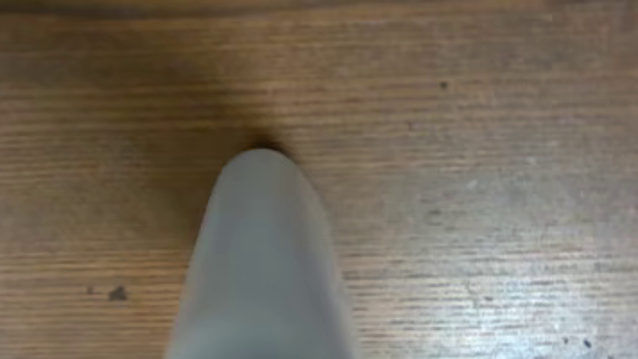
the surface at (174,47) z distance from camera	15 cm.
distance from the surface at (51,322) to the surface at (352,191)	10 cm.
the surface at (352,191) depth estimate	16 cm.
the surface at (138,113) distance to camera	15 cm.
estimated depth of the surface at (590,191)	17 cm.
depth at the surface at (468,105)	16 cm.
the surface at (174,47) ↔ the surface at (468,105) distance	8 cm.
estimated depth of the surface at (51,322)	16 cm.
